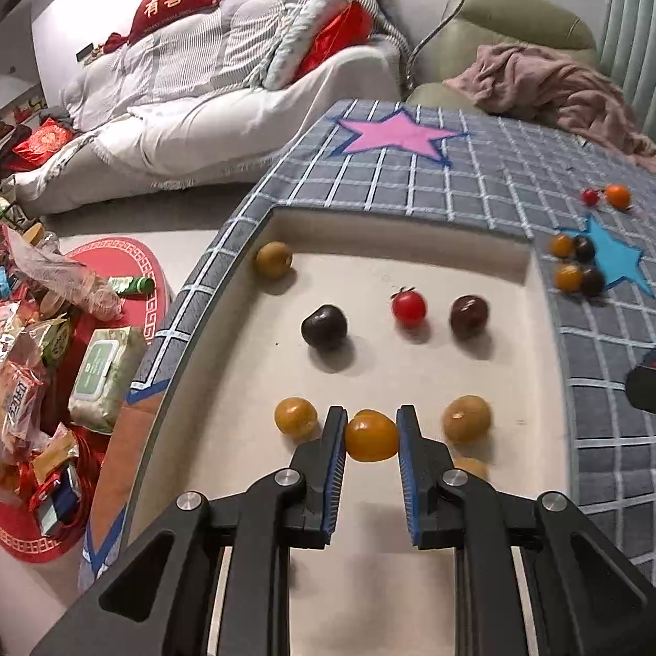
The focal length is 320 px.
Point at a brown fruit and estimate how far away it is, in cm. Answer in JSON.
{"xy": [466, 420], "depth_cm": 15.1}
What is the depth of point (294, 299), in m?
0.22
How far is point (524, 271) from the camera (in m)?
0.23
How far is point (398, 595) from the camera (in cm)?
11.9
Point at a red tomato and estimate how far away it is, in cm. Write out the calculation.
Location: (408, 304)
Endpoints: (395, 294), (422, 321)
Size in pixels = √((422 − 395)² + (321 − 294)²) = 38 px
Physical size ≈ 2.3 cm
Depth = focal length × physical size ÷ size in pixels = 320 × 2.3 ÷ 38 = 19.4 cm
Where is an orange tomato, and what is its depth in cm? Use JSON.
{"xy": [618, 195], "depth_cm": 31.5}
